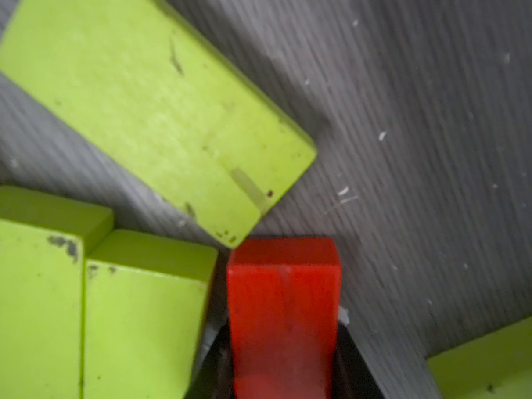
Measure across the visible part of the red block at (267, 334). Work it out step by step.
True span ≈ 2.7 cm
Edges: (230, 334), (337, 334)
Span in the image = 337 − 230 = 107 px
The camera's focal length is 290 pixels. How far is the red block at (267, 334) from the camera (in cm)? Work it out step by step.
Distance from the camera = focal length × true span ÷ span in the image = 290 × 2.7 ÷ 107 = 7.3 cm
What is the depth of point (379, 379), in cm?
10.0
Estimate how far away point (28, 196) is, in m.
0.076
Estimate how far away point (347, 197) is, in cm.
8.0
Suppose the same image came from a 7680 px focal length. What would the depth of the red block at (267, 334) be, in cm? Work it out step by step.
Distance from the camera = focal length × true span ÷ span in the image = 7680 × 2.7 ÷ 107 = 193.8 cm
